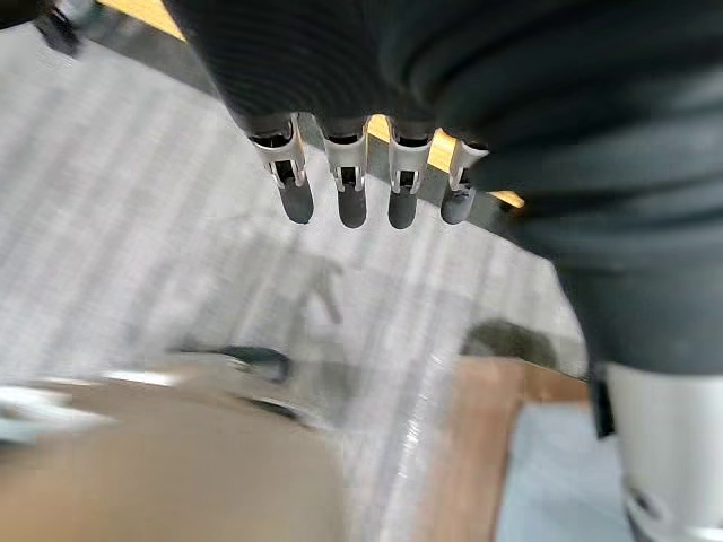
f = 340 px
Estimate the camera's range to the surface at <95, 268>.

roughly 50 cm

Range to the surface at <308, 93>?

roughly 8 cm

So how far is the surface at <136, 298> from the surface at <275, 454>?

roughly 45 cm

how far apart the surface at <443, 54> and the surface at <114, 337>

roughly 60 cm

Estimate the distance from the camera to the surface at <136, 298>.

roughly 51 cm

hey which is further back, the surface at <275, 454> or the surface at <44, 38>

the surface at <44, 38>

